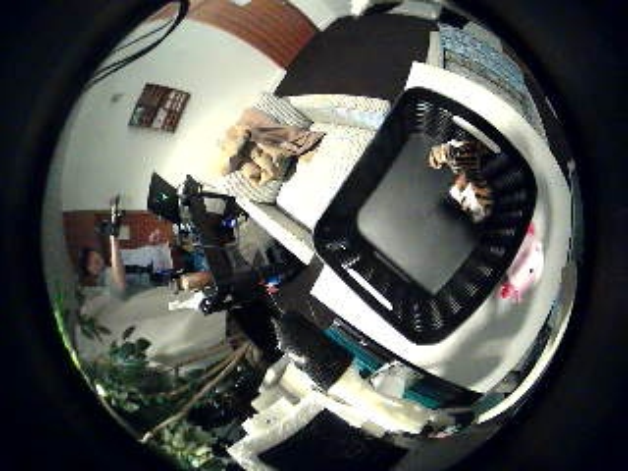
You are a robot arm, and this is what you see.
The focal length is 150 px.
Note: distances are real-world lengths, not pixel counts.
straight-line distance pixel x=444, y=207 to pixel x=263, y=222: 30.8 inches.
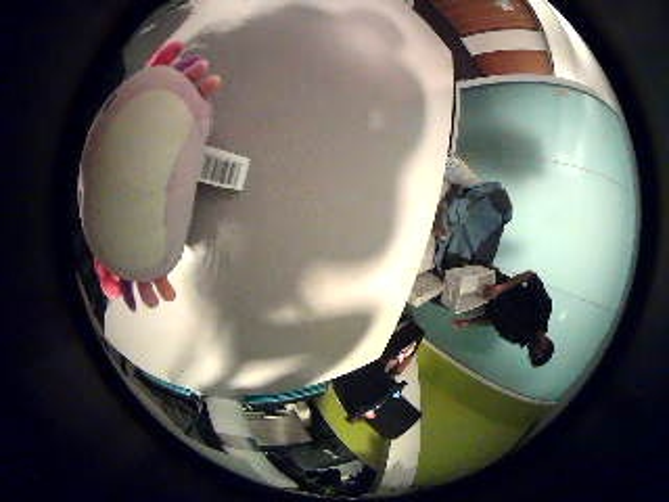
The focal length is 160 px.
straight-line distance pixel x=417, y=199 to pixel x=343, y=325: 8.8 inches.
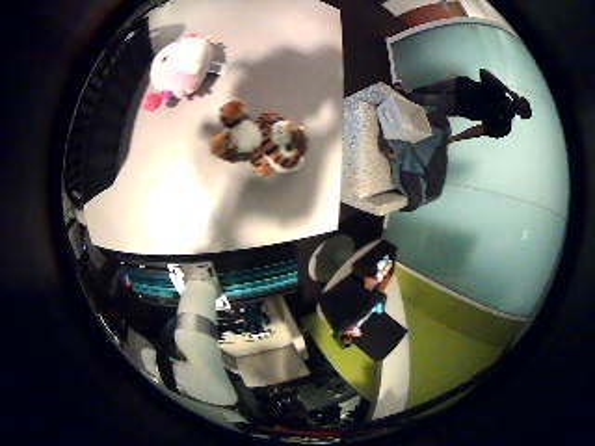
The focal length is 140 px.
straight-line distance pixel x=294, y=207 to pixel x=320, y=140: 6.7 inches.
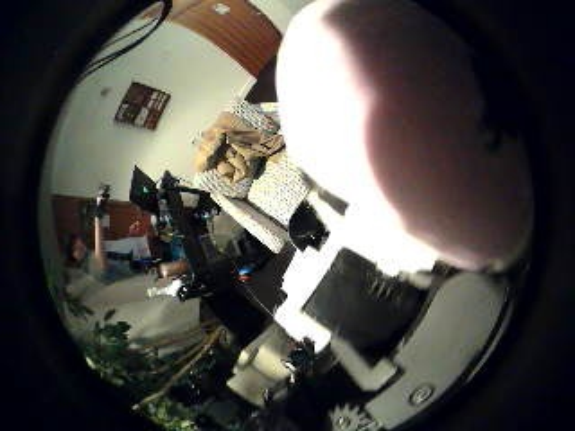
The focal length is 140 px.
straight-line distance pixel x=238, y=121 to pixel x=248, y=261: 36.2 inches.
